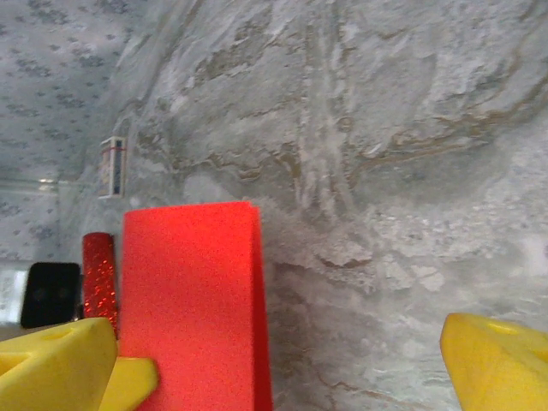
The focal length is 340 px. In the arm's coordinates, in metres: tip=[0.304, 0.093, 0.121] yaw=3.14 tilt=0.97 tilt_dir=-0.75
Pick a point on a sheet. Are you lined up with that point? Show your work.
Sheet: at (193, 300)
Spot straight below the gripper: (436, 296)
Offset right in the picture ≈ -0.099 m
Offset up in the picture ≈ -0.001 m
Picture right, in the arm's axes = (cos(yaw), sin(yaw)) = (cos(3.14), sin(3.14)) = (-1.000, 0.002)
Picture up, in the arm's axes = (-sin(yaw), cos(yaw)) = (-0.002, -1.000)
Move = offset right * picture right + offset up * picture up = -0.099 * (-1.000, 0.002) + (-0.001) * (-0.002, -1.000) = (0.099, 0.001) m
Target = tip + move = (0.304, 0.093) + (0.099, 0.001) = (0.403, 0.094) m
Length of the move = sqrt(0.099^2 + 0.001^2) = 0.099 m
Lined up (within 0.02 m)? 0.099 >= 0.02, so no
